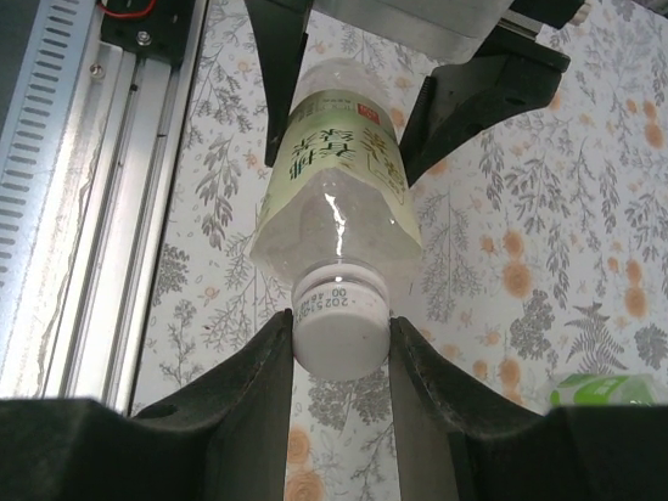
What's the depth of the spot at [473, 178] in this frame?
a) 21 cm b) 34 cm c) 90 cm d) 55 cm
d

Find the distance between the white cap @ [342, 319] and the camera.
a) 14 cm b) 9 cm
a

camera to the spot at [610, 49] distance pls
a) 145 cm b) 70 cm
b

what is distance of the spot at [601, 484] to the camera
3 cm.

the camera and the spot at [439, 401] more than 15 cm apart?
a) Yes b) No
b

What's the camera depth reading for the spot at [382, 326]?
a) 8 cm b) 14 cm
b

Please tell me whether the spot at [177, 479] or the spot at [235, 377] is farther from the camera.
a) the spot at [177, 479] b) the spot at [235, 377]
b

